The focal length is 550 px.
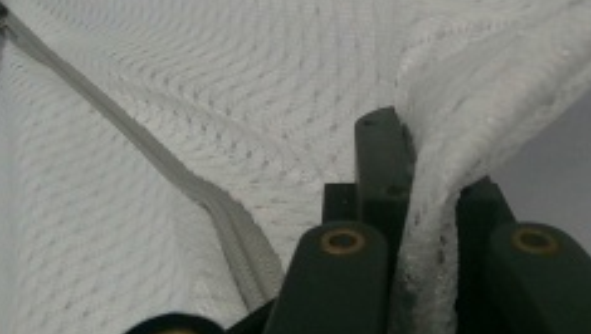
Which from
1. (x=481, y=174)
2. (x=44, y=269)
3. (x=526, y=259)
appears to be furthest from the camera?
(x=44, y=269)

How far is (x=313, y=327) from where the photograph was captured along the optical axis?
6.0 centimetres

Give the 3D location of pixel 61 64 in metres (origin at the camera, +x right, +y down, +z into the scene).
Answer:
(-0.105, -0.048, 0.259)

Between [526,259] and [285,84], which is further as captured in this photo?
[285,84]

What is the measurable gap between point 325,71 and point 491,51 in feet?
0.216

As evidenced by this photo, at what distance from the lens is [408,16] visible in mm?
159

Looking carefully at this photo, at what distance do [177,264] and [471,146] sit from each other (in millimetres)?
117

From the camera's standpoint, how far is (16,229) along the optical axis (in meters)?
0.231

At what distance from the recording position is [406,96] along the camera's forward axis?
0.476 feet

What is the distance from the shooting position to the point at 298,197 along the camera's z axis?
0.164 meters

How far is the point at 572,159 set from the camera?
130 millimetres

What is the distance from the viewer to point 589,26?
98 millimetres

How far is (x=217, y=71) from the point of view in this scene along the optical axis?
202 mm

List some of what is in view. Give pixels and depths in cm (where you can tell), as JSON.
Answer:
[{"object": "hem", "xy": [149, 146], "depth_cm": 20.8}, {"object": "mesh", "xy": [330, 11]}]

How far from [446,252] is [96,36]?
0.723 feet

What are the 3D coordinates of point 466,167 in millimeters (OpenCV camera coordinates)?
(28, 0, 88)

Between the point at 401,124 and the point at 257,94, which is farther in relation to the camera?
the point at 257,94
